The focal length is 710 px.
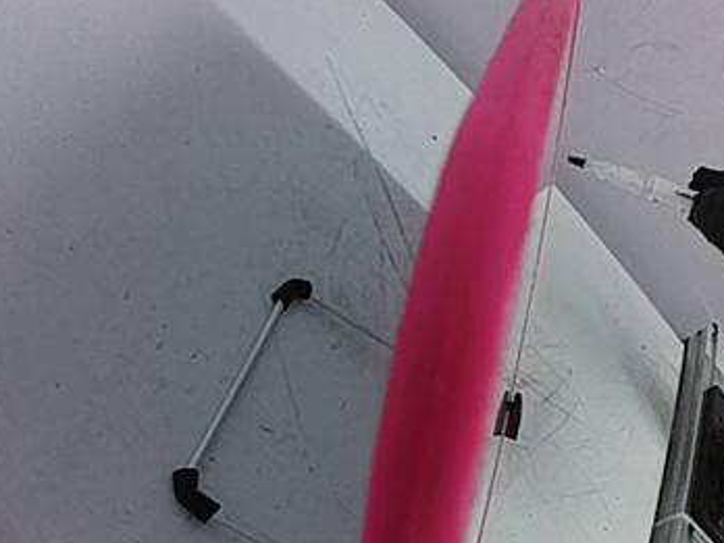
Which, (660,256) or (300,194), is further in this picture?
(660,256)

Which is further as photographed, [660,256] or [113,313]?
[660,256]

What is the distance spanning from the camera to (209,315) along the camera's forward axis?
0.36 metres

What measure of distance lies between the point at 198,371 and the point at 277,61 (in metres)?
0.29

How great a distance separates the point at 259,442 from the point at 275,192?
172mm

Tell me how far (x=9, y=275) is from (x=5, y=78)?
131 millimetres

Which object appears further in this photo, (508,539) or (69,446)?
(508,539)

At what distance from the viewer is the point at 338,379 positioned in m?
0.39

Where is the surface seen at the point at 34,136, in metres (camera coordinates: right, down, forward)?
(-0.176, -0.075, 0.349)

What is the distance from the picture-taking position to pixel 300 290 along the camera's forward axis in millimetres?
402

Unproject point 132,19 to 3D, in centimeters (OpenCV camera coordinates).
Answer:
(-15.8, -17.4, 45.2)

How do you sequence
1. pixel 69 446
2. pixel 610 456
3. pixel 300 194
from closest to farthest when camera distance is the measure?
1. pixel 69 446
2. pixel 300 194
3. pixel 610 456

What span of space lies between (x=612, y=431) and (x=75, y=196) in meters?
0.43

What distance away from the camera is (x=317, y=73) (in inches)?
21.77

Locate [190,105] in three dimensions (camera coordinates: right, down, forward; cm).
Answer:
(-11.0, -10.7, 43.9)

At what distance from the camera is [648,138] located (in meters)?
0.69

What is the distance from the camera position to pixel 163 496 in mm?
287

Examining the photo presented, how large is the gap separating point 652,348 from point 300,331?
426 millimetres

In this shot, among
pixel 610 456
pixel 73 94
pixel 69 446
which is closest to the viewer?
pixel 69 446

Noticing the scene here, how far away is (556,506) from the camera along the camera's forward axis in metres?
0.44

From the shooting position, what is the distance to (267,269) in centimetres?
40.1

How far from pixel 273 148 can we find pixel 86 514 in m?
0.28

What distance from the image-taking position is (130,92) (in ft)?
1.35
